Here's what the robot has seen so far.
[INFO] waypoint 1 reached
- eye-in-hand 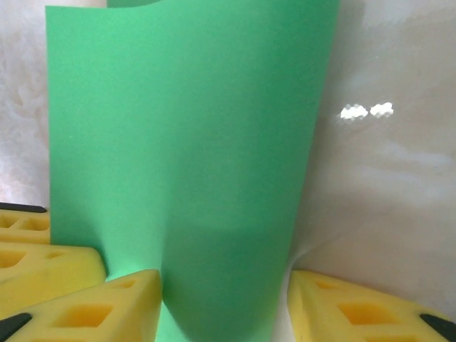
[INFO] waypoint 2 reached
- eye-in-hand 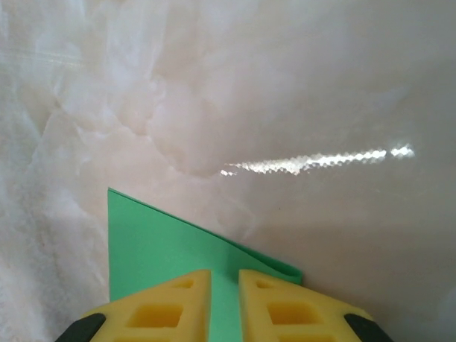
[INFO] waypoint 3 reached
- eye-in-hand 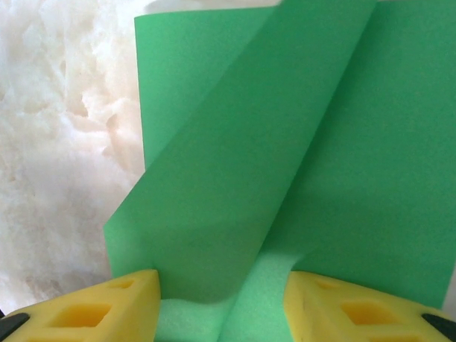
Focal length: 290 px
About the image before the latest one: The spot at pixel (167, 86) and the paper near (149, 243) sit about 6 cm from each other.
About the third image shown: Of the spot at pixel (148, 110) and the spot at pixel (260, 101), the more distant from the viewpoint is the spot at pixel (148, 110).
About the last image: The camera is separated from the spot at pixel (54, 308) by 7 cm.
